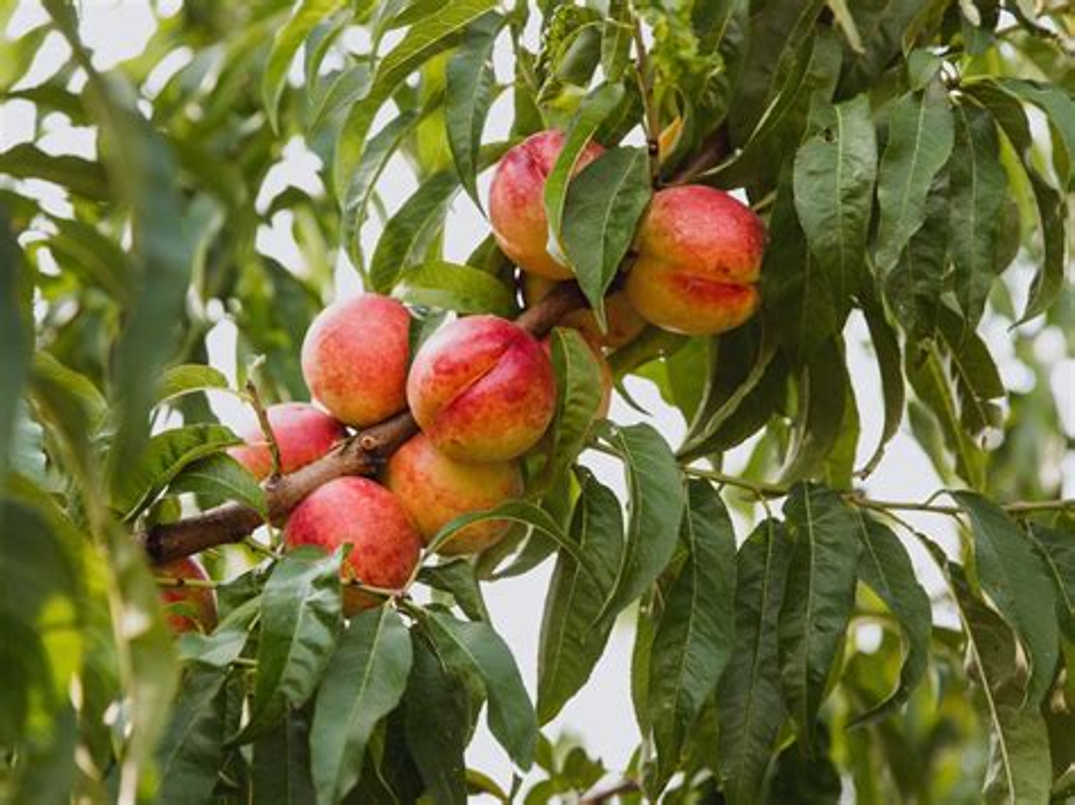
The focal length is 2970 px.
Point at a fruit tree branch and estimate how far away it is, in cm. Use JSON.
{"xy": [320, 470], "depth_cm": 124.8}
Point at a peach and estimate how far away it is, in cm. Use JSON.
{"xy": [697, 261], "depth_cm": 123.5}
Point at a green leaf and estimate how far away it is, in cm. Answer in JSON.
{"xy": [692, 629], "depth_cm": 119.9}
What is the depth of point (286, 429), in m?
1.279
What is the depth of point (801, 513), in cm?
124.7
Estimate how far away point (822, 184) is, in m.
1.218
